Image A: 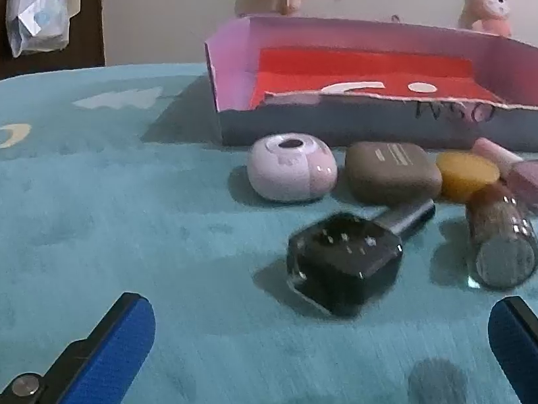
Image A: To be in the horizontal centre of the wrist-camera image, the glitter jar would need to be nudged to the left.
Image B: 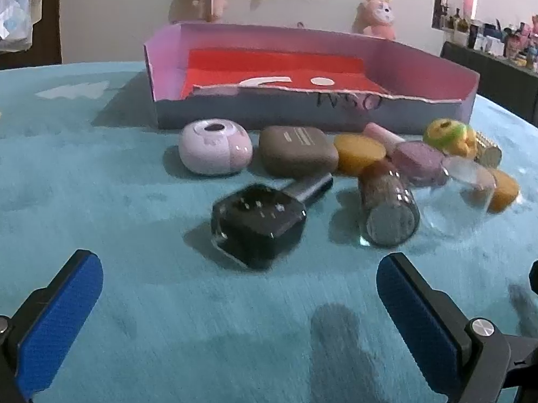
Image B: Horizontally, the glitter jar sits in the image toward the right.
